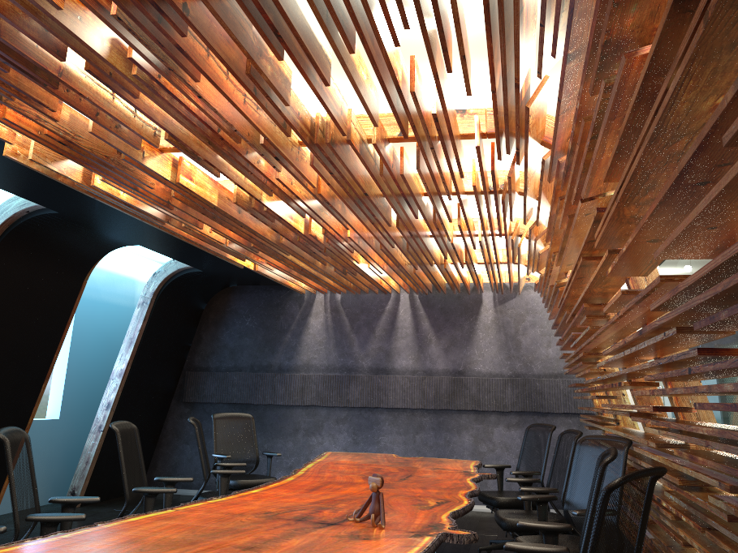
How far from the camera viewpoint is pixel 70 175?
5147 millimetres

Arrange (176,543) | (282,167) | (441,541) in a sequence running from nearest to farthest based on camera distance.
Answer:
(176,543) < (441,541) < (282,167)

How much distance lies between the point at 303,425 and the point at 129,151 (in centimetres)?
698

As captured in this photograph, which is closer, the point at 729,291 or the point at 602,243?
the point at 729,291

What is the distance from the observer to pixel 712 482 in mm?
2892

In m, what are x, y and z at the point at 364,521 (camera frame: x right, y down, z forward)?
(-0.02, 1.27, 4.00)

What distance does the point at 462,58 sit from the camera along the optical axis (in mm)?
3125

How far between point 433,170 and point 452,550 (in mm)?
4415

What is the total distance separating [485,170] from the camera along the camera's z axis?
501cm

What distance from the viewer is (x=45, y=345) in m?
8.03

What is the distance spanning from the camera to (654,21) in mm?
2302

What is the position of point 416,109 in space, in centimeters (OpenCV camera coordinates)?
(26, -89, 373)

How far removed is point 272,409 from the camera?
11.0 m

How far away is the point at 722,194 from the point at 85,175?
4.72 metres

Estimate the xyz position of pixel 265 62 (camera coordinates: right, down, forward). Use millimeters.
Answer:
(-500, -1030, 3330)

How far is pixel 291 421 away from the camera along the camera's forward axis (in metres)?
11.0

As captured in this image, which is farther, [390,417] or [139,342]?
[390,417]

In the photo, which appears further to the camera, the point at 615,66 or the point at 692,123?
the point at 615,66

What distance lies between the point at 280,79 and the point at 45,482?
8.12 m

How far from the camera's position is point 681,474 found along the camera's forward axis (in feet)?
12.7

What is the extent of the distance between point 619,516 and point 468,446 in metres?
7.99

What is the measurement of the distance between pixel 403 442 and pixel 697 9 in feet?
31.2

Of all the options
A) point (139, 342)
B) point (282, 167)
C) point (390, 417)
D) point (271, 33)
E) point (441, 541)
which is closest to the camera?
point (271, 33)
